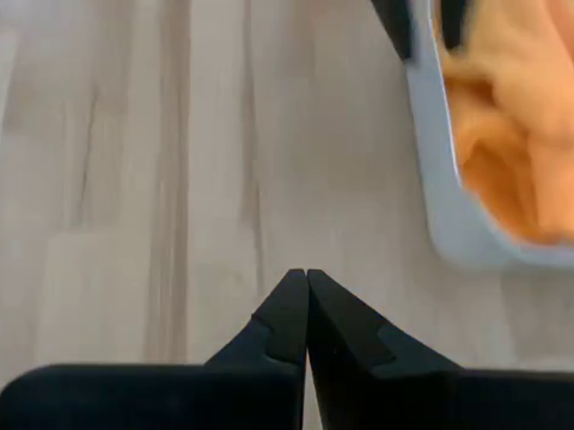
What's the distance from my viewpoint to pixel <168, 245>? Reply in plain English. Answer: From the look of it, pixel <168, 245> is 24.5 cm from the camera.
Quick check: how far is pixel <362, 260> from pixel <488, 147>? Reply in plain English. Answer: The estimated distance from pixel <488, 147> to pixel <362, 260> is 9.5 cm.
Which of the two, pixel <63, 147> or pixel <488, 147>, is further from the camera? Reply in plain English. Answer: Comparing pixel <63, 147> with pixel <488, 147>, the object at greater depth is pixel <63, 147>.
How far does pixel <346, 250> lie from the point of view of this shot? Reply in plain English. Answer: From the viewpoint of this photo, pixel <346, 250> is 24.1 cm away.
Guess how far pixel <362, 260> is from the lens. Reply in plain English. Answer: Seen from the camera, pixel <362, 260> lies at a depth of 23.9 cm.
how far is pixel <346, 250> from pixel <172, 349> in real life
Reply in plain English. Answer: The vector from pixel <172, 349> to pixel <346, 250> has a length of 12.0 cm.
